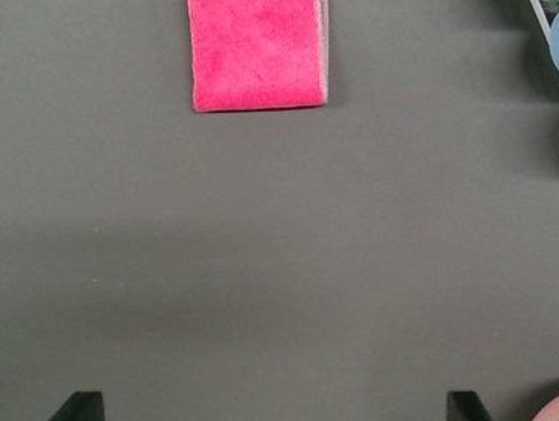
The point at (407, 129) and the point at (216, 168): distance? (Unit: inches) 7.3 inches
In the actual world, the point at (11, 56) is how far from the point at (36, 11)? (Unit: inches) 1.9 inches
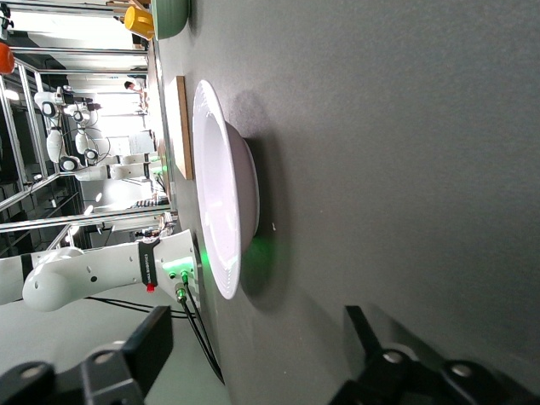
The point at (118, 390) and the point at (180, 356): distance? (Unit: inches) 32.0 inches
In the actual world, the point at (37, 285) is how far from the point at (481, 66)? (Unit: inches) 33.1 inches
